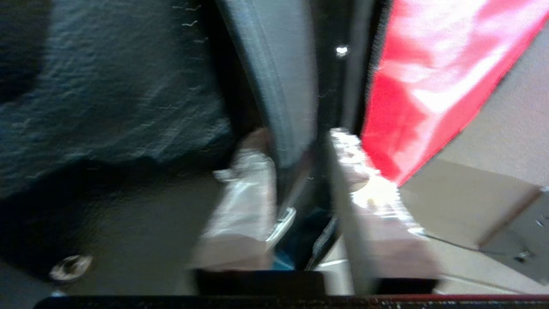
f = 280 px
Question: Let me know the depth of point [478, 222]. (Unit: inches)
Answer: Around 17.2 inches

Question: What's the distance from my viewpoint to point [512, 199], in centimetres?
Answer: Around 37.1 centimetres

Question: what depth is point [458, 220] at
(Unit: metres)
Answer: Around 0.465 metres

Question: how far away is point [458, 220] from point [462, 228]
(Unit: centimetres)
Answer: Around 1.7 centimetres

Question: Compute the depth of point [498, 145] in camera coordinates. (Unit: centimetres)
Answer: Around 33.9 centimetres

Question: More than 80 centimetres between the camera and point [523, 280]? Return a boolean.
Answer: False

